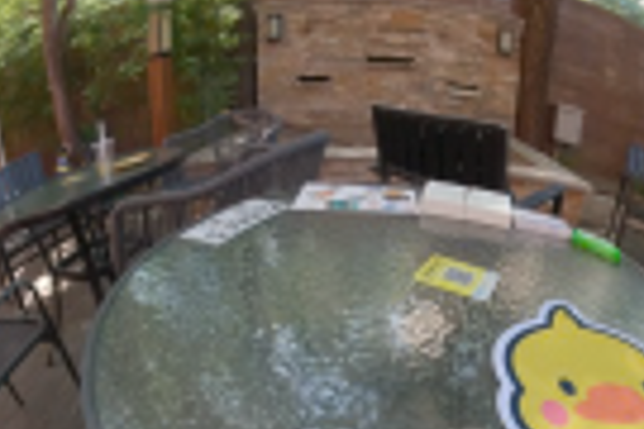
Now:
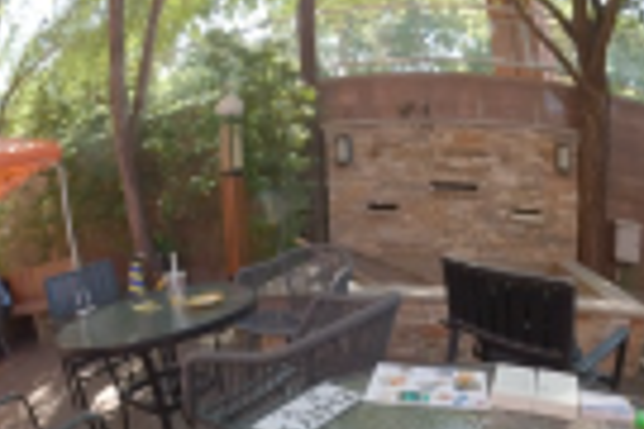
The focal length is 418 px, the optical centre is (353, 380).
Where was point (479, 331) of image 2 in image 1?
[409, 173]
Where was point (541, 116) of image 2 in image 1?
[485, 2]
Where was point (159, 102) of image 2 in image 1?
[90, 3]
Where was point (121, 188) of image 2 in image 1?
[48, 88]
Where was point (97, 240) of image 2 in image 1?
[25, 142]
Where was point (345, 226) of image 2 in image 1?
[274, 98]
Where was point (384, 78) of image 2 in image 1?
out of view
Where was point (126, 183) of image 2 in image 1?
[53, 82]
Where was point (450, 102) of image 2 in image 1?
out of view
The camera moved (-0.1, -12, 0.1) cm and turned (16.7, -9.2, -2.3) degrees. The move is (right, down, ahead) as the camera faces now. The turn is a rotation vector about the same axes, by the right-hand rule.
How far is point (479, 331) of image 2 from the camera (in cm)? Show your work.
In image 1: (409, 173)
Lens distortion: too large to triangulate
Estimated depth ≈ 131.4 cm
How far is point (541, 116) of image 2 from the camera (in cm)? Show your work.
In image 1: (485, 2)
Lens distortion: too large to triangulate
Estimated depth ≈ 332.4 cm
